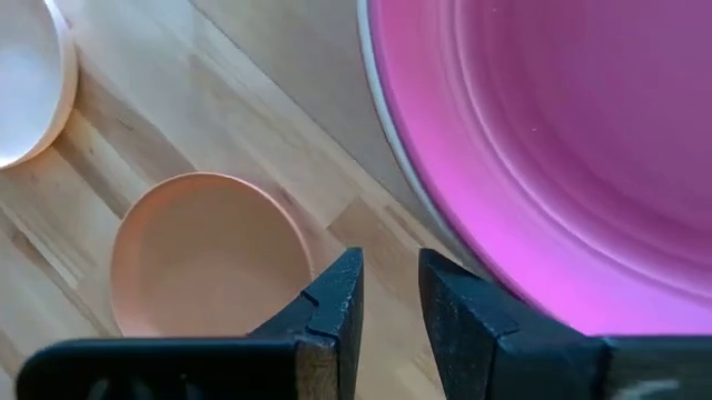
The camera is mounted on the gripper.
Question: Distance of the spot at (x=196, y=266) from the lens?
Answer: 314 mm

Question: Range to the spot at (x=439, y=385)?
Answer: 280 mm

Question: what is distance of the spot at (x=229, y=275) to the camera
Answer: 308 mm

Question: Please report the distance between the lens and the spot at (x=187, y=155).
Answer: 310 mm

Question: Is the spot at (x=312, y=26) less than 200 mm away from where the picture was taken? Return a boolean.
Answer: False

